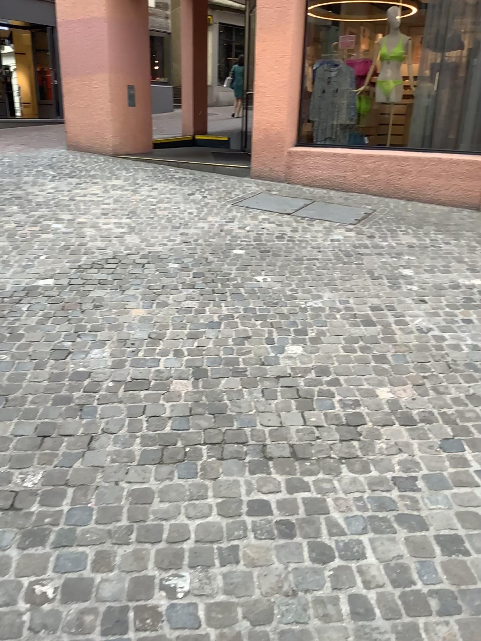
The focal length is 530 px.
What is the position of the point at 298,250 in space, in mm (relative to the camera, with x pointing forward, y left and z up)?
(4375, -481, 518)

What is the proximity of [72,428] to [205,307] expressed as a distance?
1295 mm

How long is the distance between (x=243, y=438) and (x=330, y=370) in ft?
2.30

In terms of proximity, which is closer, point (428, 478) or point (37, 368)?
point (428, 478)

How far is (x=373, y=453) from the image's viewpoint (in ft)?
7.22

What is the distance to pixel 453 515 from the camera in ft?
6.23

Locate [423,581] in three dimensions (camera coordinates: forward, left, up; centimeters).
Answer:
(166, -57, -84)

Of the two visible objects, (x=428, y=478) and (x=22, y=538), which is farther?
(x=428, y=478)

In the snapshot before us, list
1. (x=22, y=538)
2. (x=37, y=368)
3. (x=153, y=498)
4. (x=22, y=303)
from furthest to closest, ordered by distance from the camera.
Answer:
(x=22, y=303) > (x=37, y=368) > (x=153, y=498) > (x=22, y=538)

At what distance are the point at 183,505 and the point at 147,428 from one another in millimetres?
500

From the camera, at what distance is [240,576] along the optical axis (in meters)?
1.68

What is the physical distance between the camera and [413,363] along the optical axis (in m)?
2.83

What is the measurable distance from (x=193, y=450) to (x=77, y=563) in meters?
0.64

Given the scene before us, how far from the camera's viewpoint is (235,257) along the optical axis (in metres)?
4.19

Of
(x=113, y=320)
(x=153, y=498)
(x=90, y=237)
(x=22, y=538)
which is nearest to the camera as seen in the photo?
(x=22, y=538)

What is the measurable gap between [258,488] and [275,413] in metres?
0.49

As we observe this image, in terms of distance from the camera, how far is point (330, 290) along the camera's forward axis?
12.0 feet

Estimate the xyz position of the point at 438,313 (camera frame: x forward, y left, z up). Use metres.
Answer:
(3.36, -1.25, 0.00)

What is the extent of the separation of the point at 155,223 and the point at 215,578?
3791 millimetres

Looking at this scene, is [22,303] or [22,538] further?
[22,303]

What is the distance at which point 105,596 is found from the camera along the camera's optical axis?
1.61 meters

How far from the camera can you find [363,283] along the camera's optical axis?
3771 millimetres

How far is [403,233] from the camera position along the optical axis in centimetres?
492
